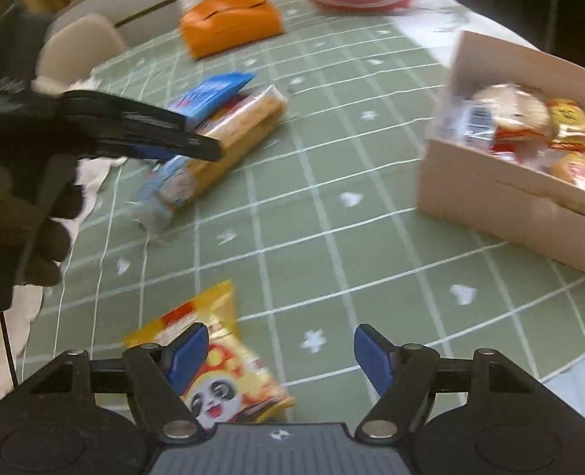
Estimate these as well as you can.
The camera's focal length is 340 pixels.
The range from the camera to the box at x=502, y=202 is 18 centimetres.
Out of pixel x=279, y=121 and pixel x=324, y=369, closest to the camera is pixel x=324, y=369.
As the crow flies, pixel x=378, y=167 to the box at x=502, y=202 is 11 centimetres.
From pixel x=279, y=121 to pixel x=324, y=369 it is 23 centimetres.
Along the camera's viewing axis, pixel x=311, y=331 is 20 centimetres out.
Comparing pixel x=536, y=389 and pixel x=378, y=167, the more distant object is pixel x=378, y=167.
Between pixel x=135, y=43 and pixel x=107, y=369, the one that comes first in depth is pixel x=107, y=369.
